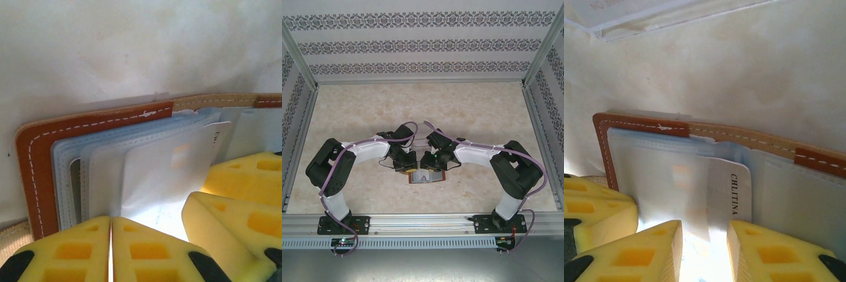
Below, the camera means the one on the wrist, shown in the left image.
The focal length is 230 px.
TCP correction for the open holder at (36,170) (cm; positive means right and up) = [-2.4, 3.2]
